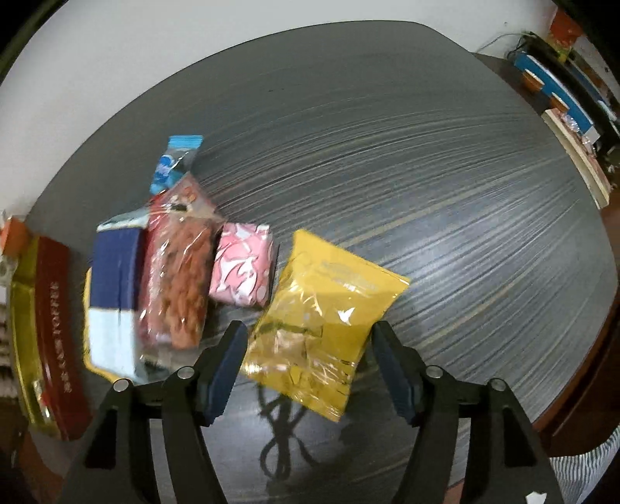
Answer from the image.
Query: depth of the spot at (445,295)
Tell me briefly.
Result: Looks like 128 mm.
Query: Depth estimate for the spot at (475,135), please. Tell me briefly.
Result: Estimated at 159 mm.
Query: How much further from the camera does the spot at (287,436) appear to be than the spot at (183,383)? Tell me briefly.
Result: Estimated 51 mm.
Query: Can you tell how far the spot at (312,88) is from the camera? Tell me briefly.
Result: About 188 mm.
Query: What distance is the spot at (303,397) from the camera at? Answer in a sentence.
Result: The camera is 97 mm from the spot at (303,397).
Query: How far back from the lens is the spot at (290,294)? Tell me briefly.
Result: 111 mm.
